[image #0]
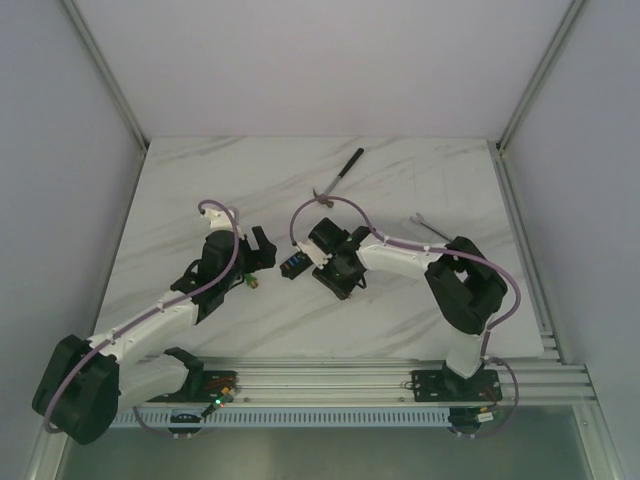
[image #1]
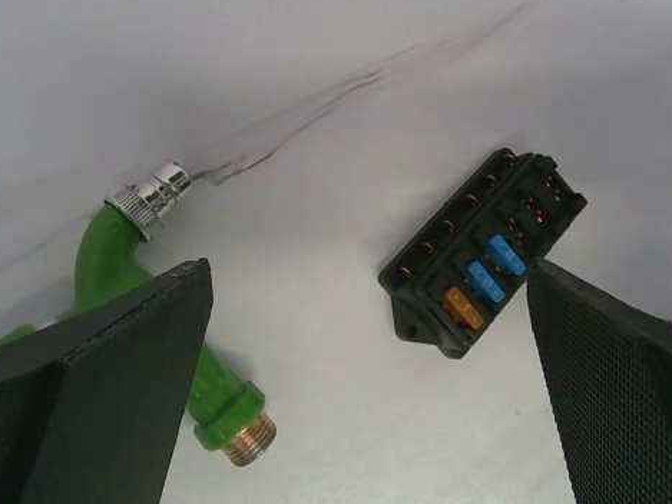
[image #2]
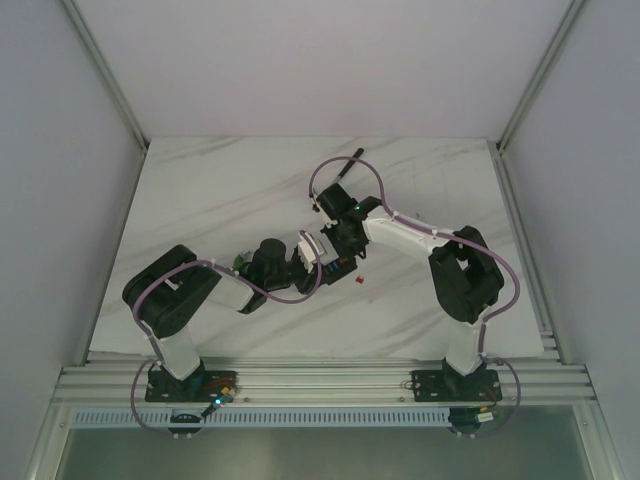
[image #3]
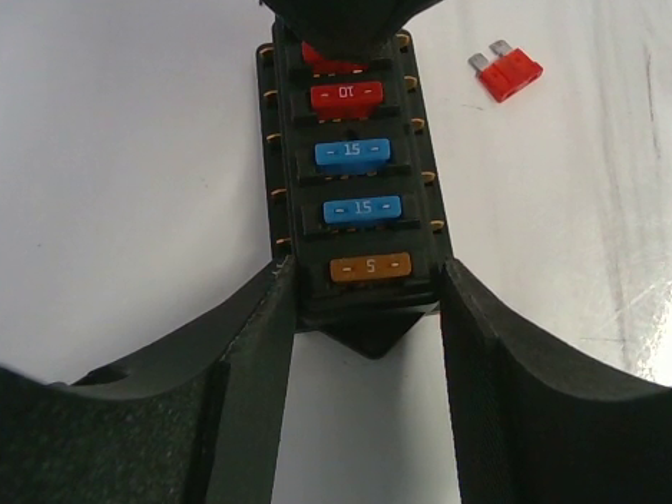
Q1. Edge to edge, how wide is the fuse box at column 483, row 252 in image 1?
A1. 1.9 in

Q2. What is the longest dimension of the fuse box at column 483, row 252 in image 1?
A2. 4.2 in

